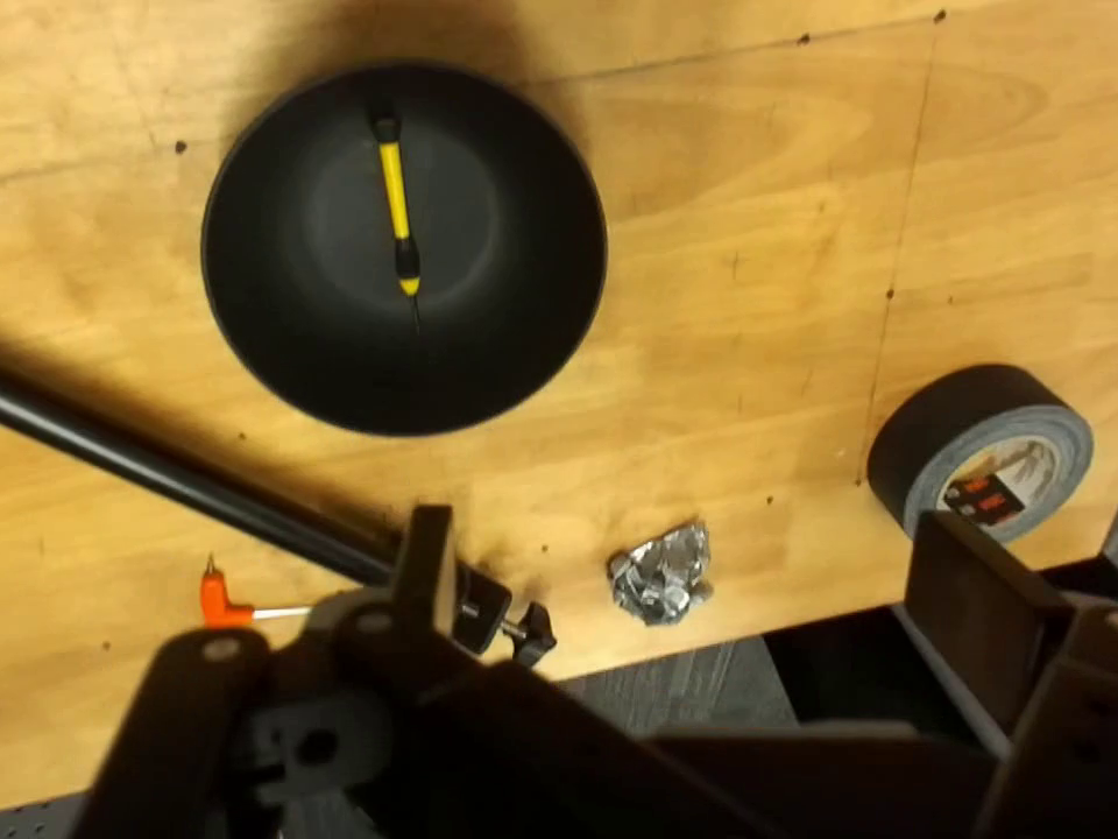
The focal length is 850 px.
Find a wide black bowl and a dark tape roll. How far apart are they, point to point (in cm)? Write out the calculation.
Wide black bowl: at (379, 374), depth: about 42.3 cm
Dark tape roll: at (984, 415), depth: about 51.8 cm
Gap in the image plane: about 35.1 cm
Depth gap = 51.8 - 42.3 = 9.5 cm
Distance = sqrt(gap in the image plane^2 + depth gap^2) = sqrt(35.1^2 + 9.5^2) = 36.4 cm
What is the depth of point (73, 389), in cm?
44.0
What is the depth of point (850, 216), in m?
0.47
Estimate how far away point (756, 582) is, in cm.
64.1
